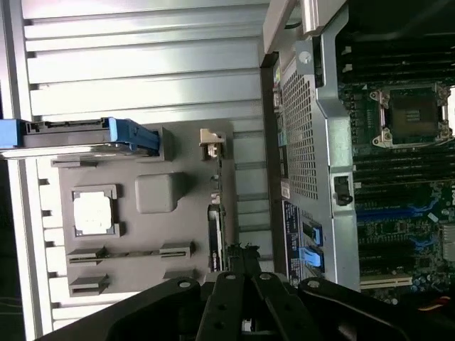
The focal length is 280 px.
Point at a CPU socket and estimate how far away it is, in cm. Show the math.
Location: (413, 110)
Opposite edges: (379, 118), (447, 113)
Size in pixels = √((447 - 379)² + (118 - 113)²) = 68 px
Physical size ≈ 8.2 cm
Distance = focal length × physical size / size in pixels = 280 × 8.2 / 68 = 33.8 cm
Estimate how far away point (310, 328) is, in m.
0.073
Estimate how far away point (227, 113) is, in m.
0.352
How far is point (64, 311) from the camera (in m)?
0.360
